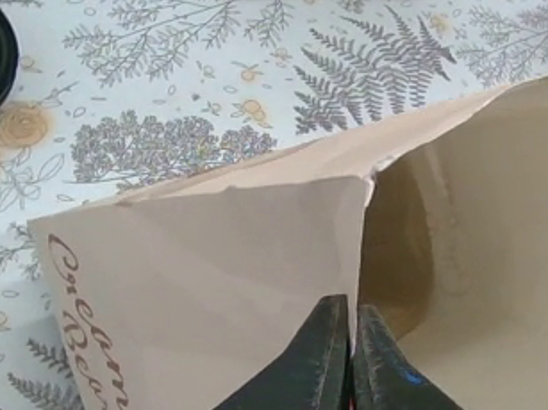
does the surface at (227, 72) sit further than 23 centimeters away from the lens Yes.
What's the range from the camera to the surface at (447, 300) (cm)? 37.3
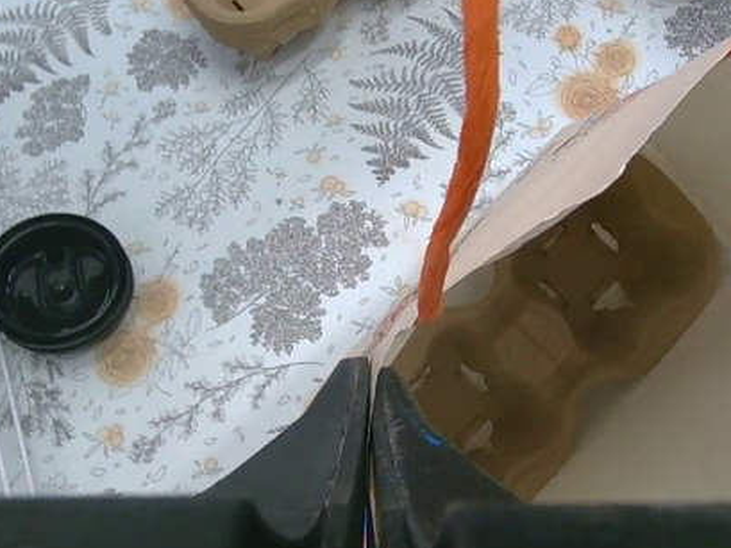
does the surface at (88, 20) sit further than 30 centimeters away from the lens Yes.
What's the range from the camera to the surface at (608, 234) (cm)? 38.7
